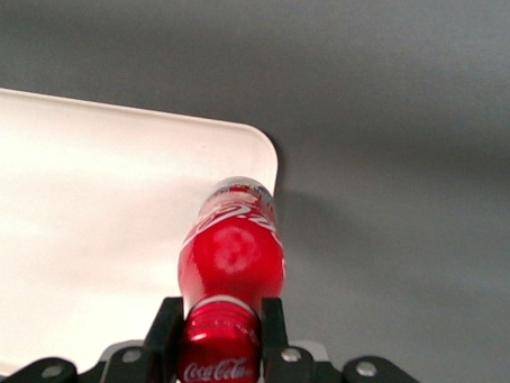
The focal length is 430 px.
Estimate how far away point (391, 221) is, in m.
0.378
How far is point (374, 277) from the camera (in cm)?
38.2
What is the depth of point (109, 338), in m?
0.399
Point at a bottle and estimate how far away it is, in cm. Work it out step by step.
Location: (231, 260)
Endpoints: (179, 289), (280, 291)
Span in the image = √((280 - 179)² + (291 - 289)²) = 101 px
Actual span ≈ 4.1 cm
Depth = focal length × actual span / span in the image = 430 × 4.1 / 101 = 17.5 cm
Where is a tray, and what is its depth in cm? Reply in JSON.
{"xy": [14, 217], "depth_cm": 39.8}
